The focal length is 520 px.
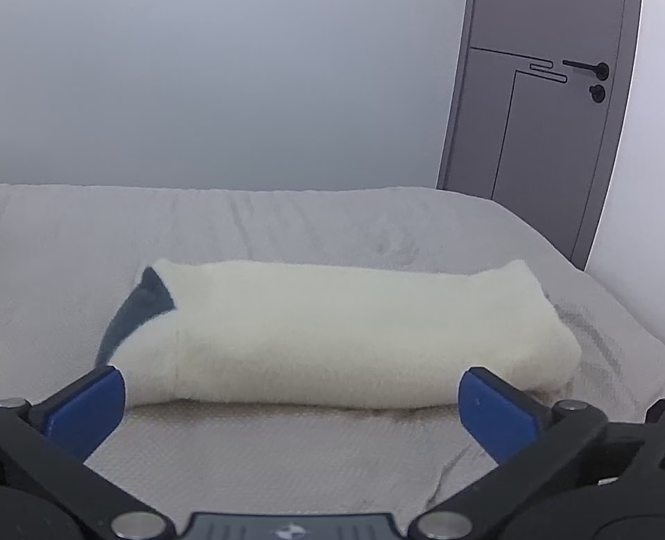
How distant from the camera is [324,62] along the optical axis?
1.765 meters

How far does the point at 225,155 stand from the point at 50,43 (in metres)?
0.777

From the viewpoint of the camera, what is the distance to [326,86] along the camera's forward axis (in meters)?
1.807

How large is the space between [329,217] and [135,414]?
0.539m

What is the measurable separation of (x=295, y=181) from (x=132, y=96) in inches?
27.01

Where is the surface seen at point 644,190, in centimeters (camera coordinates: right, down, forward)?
(70.4, -16.7, 99.5)

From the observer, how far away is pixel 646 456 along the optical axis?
0.249 ft

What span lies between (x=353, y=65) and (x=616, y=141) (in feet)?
3.404

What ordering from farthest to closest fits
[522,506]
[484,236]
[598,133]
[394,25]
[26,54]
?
[394,25] > [26,54] > [598,133] > [484,236] > [522,506]

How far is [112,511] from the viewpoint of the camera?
0.061m

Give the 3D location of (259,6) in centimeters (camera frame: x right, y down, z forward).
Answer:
(-24.3, -92.1, 162.5)

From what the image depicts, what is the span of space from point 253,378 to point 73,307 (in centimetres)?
28.2

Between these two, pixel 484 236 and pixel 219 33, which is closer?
pixel 484 236

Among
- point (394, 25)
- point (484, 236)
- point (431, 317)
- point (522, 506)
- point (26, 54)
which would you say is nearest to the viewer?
point (522, 506)

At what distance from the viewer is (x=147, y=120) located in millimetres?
1694

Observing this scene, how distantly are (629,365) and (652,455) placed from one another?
525mm

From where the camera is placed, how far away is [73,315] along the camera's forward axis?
543 millimetres

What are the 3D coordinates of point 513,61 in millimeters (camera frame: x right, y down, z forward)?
(600, -668, 1509)

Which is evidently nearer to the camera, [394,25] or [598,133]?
[598,133]

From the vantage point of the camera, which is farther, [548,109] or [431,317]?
[548,109]

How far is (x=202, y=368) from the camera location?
0.414 metres

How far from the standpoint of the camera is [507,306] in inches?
19.99

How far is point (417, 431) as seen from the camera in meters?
0.432
